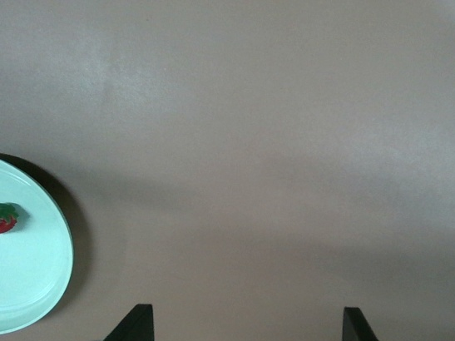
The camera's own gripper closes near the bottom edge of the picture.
**Question:** What about the mint-green plate at pixel 36,249, within 15 centimetres of the jaw tips?
[a] Yes
[b] No
**Answer:** [b] No

**Question:** how far should the hand go to the side and up or down to be in front of the strawberry at pixel 8,214
[a] left: 25.4 centimetres, down: 3.7 centimetres
[b] right: 25.4 centimetres, down: 3.7 centimetres
[c] left: 25.4 centimetres, up: 3.7 centimetres
[d] right: 25.4 centimetres, up: 3.7 centimetres
**Answer:** [c] left: 25.4 centimetres, up: 3.7 centimetres

**Question:** Give me the depth of the strawberry at pixel 8,214.
[a] 32.4 centimetres
[b] 17.8 centimetres
[c] 9.8 centimetres
[d] 58.9 centimetres
**Answer:** [a] 32.4 centimetres

